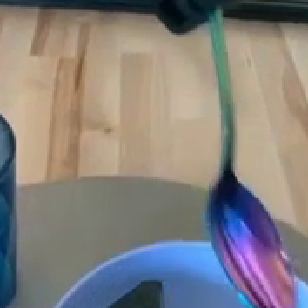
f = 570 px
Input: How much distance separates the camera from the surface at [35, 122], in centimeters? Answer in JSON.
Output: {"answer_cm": 48.7}
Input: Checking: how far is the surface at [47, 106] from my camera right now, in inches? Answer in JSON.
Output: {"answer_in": 19.9}
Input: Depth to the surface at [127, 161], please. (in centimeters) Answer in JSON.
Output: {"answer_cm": 45.6}
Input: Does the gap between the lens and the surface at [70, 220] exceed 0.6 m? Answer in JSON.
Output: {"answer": false}
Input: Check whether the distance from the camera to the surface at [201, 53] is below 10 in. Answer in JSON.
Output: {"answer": false}
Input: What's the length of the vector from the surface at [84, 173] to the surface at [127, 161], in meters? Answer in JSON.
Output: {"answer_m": 0.036}
